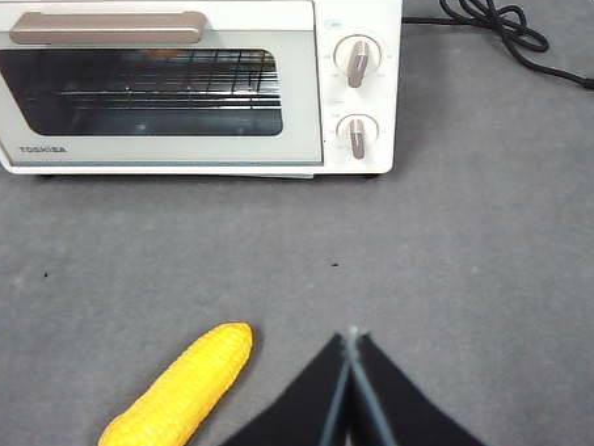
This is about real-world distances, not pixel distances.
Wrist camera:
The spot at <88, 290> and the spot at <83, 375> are 0.081 m apart.
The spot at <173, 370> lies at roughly 0.418 m from the camera.
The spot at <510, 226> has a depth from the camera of 0.533 m.
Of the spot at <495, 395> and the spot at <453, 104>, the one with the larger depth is the spot at <453, 104>.
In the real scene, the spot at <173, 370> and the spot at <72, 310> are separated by 0.135 m, point to point.
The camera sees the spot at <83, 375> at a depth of 0.464 m.
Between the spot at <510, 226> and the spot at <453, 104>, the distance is 0.186 m.
